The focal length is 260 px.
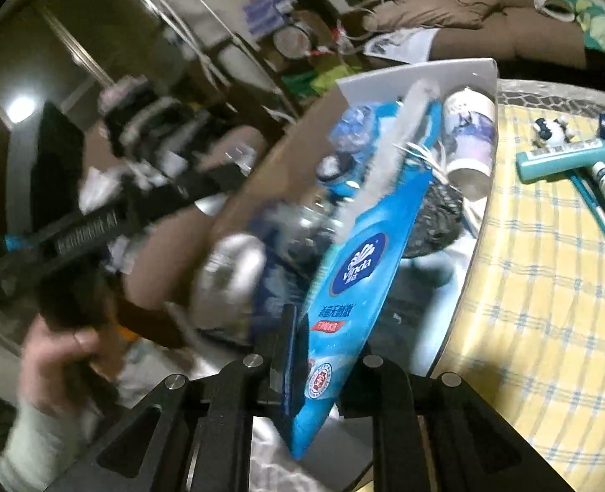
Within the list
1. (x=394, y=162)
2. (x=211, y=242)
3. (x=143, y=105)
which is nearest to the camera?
(x=394, y=162)

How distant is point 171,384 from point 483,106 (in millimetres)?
336

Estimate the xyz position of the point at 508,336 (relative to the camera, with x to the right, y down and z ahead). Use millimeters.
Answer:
(163, 73, 147)

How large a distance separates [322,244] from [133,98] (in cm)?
102.1

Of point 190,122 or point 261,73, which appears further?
point 261,73

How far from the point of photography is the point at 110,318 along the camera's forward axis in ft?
0.449

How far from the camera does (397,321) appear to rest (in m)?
0.181

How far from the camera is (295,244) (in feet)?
0.818

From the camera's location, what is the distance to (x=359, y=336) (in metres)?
0.083

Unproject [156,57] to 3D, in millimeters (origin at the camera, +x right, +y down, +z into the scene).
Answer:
(-920, -1162, 1087)

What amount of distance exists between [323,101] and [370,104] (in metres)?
0.073

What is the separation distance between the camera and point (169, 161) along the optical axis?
0.744m

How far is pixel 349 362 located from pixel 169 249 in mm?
738

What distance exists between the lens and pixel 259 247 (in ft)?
0.731

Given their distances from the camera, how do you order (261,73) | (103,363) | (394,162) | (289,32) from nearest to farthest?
(103,363) → (394,162) → (261,73) → (289,32)

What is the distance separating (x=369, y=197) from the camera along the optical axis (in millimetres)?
235

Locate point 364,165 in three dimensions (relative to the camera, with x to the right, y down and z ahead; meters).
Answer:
(0.079, -0.102, 0.311)

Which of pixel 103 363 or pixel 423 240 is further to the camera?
pixel 423 240

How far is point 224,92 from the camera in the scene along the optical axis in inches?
29.12

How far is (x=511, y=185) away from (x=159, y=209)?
32.0 centimetres

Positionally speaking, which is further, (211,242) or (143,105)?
(143,105)

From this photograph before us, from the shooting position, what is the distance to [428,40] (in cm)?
60.7

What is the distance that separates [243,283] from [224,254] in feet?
0.175
